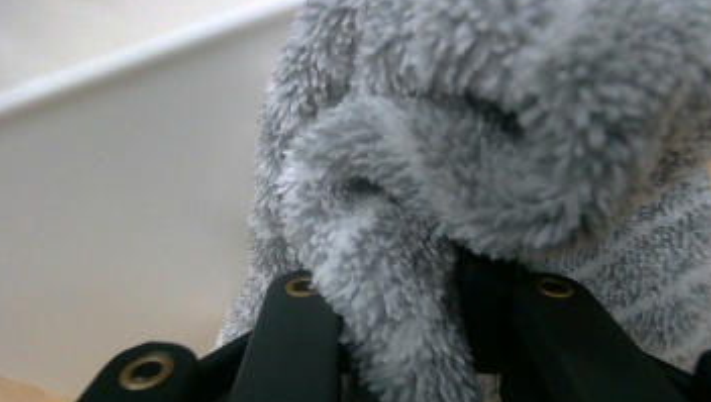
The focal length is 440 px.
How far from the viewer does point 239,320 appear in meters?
0.10

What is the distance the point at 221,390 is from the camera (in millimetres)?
68

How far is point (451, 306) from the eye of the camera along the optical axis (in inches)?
2.93

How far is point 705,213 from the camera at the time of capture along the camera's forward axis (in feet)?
0.33

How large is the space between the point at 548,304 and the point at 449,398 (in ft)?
0.07

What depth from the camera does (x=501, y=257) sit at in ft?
0.24

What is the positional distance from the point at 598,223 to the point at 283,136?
5.5cm

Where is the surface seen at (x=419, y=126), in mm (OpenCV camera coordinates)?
(10, -12, 71)

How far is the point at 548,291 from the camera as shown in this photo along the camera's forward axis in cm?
7.5

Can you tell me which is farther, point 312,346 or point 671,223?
point 671,223

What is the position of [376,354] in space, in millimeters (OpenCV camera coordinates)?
(3, 24, 69)

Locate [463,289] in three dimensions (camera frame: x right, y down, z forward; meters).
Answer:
(0.019, 0.016, 0.078)

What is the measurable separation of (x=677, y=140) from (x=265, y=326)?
6.8 cm

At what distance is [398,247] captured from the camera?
7.3 cm

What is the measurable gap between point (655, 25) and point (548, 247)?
0.03 metres

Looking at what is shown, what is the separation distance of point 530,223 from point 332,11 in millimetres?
47

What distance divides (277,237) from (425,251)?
3.3cm

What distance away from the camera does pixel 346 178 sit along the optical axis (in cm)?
7.7

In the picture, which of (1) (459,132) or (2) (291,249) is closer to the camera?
(1) (459,132)

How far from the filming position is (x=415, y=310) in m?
0.07
